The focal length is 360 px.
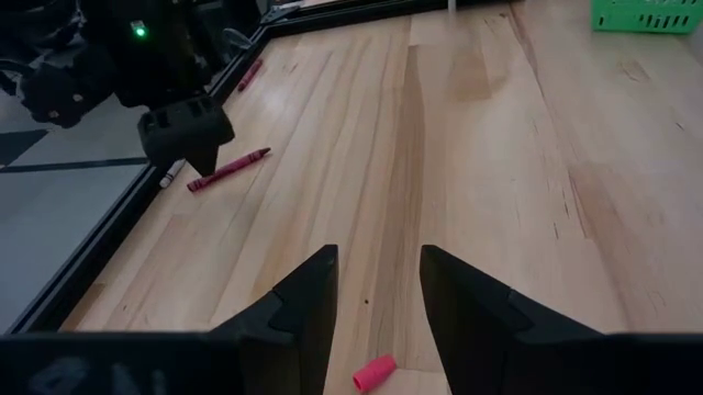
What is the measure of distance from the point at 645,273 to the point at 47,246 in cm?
229.1

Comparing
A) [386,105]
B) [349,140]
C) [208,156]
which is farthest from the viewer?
[386,105]

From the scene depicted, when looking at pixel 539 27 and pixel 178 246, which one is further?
pixel 539 27

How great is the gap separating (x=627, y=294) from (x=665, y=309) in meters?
0.02

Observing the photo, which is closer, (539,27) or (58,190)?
(539,27)

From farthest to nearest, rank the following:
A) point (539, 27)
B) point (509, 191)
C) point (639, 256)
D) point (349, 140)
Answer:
point (539, 27) > point (349, 140) > point (509, 191) > point (639, 256)

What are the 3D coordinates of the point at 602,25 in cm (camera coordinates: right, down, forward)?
(27.9, -19.7, 39.5)

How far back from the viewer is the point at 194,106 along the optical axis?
245 millimetres

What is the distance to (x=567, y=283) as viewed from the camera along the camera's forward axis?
0.21 m

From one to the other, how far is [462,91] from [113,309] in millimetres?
380

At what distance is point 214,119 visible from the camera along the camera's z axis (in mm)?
245

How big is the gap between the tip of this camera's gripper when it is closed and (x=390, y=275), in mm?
139

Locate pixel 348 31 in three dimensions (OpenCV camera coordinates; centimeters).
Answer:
(-0.8, -27.4, 57.3)

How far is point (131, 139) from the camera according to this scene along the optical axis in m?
2.36

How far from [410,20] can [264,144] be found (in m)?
0.33

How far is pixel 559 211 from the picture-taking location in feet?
0.81

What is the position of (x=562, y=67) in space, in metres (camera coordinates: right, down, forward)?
(0.219, -0.140, 0.369)

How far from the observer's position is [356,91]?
430 millimetres

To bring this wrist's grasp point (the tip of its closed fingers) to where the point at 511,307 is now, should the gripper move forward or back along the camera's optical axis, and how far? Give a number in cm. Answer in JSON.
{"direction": "back", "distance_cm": 4.3}

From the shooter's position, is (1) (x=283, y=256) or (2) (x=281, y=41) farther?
(2) (x=281, y=41)

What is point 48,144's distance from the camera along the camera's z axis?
2.61 meters

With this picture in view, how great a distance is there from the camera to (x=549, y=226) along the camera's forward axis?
242 millimetres

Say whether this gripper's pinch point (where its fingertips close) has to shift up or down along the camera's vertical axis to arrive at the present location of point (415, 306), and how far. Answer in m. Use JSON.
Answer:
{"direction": "down", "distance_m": 0.048}

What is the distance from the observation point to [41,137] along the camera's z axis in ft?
8.93

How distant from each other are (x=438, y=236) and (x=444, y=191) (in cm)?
4.6

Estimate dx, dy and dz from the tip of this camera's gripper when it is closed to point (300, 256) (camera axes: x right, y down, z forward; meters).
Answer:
(-0.051, 0.023, 0.163)

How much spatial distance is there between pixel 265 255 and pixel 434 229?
0.13m
